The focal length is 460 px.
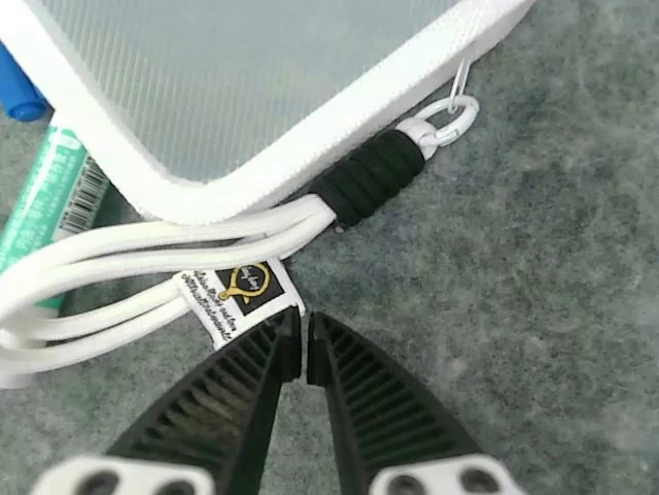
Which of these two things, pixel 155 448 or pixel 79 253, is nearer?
pixel 155 448

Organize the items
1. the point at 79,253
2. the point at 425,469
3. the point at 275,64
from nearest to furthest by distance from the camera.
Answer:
the point at 425,469 < the point at 79,253 < the point at 275,64

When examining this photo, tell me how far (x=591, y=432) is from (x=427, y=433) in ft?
0.25

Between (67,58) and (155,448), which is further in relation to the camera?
(67,58)

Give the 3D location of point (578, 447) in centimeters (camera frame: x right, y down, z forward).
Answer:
(6.9, 5.8, 13.5)

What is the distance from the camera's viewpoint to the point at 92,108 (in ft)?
0.39

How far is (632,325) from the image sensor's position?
14.0cm

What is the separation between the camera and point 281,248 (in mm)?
133

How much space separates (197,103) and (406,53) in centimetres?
7.1

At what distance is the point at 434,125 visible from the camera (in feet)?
0.48

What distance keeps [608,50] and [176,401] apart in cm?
16.5

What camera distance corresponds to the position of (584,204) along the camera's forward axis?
0.14 metres

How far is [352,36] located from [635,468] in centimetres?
15.8

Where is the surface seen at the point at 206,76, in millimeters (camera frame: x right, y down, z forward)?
(-43, -56, 152)

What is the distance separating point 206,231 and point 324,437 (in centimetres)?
6.9

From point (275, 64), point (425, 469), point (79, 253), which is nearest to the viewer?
point (425, 469)

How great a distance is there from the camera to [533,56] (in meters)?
0.15

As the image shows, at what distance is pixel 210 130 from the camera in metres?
0.15

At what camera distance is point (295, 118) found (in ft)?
0.49

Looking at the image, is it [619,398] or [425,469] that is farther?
[619,398]

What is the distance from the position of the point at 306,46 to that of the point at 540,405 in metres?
0.13

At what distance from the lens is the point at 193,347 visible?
14.0 centimetres

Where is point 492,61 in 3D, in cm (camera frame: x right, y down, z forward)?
(5.0, -6.1, 15.2)
